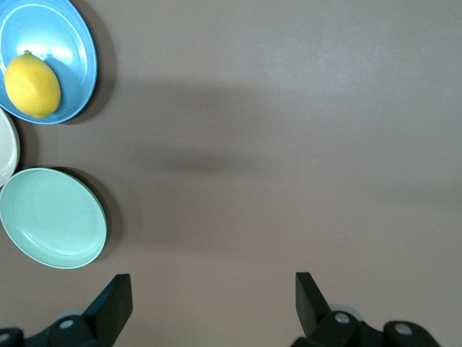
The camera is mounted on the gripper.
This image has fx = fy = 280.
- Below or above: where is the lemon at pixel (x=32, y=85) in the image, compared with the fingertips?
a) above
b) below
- a)
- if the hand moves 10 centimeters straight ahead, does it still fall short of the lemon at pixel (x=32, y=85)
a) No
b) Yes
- b)
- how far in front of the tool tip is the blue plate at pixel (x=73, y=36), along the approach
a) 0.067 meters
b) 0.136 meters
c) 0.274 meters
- c)
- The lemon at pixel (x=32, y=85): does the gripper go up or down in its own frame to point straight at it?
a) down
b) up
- b)
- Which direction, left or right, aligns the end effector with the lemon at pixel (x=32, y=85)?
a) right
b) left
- b)
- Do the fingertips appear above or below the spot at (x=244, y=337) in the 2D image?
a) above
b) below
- a)
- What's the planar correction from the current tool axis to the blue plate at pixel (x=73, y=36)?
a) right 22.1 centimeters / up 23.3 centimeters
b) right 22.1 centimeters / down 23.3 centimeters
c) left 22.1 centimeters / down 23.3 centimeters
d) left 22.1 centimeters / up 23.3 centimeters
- d)
